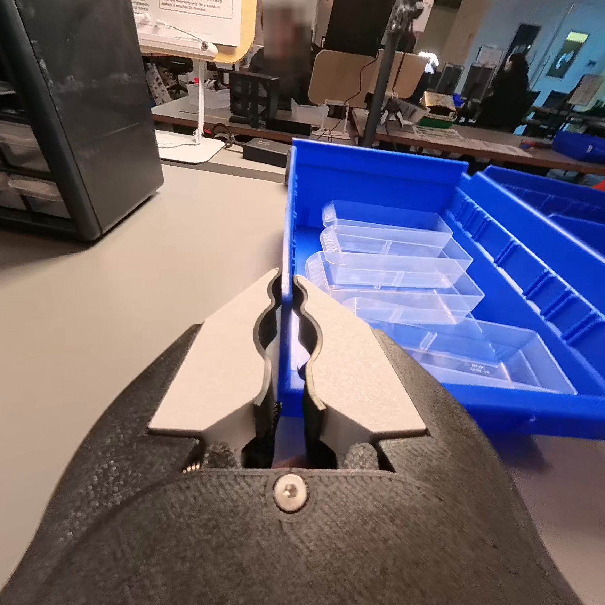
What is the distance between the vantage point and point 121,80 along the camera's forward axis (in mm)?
274

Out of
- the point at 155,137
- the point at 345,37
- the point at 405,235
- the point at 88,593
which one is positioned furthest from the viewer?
the point at 345,37

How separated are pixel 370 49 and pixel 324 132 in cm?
41.9

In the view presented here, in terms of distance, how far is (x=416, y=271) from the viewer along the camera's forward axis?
28.6 cm

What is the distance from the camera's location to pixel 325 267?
27.0 cm

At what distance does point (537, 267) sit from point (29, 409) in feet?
1.227

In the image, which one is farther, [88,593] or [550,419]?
[550,419]

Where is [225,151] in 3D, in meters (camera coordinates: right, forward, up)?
(-0.163, 0.575, 0.317)

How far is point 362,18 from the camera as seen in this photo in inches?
50.43

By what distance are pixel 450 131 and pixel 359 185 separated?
199.1cm

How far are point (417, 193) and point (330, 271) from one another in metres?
0.174

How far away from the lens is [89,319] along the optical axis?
218 millimetres

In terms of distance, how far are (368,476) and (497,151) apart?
6.616 ft

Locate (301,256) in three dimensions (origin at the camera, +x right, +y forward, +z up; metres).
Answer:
(-0.001, 0.317, 0.054)

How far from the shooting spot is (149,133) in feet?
1.105

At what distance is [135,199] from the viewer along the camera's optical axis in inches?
13.17

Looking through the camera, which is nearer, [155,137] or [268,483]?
[268,483]

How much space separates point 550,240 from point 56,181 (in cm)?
41.7

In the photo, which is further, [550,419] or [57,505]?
[550,419]

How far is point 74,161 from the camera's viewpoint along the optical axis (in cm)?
23.6

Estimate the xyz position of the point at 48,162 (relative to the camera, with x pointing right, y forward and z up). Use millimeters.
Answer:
(-215, 226, 120)

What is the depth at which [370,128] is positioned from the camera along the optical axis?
59.3 cm

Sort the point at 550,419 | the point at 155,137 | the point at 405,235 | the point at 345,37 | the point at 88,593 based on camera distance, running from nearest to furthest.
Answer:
the point at 88,593 < the point at 550,419 < the point at 405,235 < the point at 155,137 < the point at 345,37
